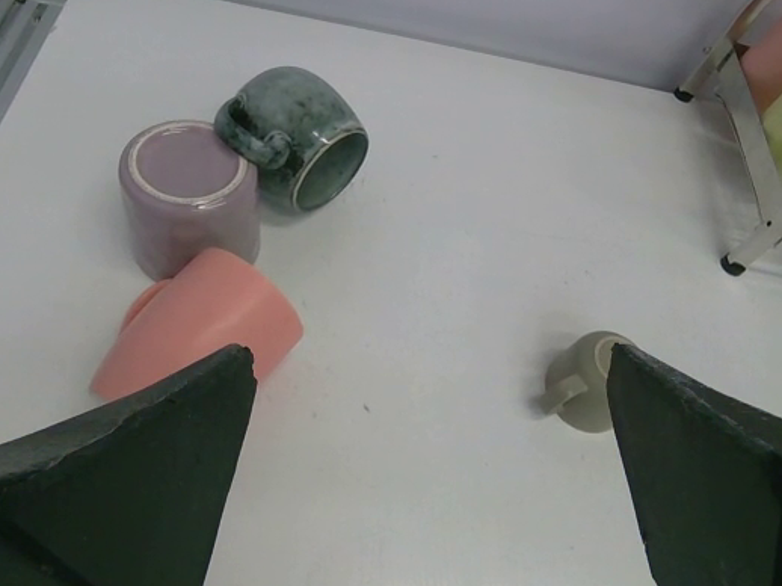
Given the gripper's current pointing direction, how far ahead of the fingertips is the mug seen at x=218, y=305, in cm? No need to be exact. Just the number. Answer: 12
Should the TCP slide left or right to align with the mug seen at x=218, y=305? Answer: left
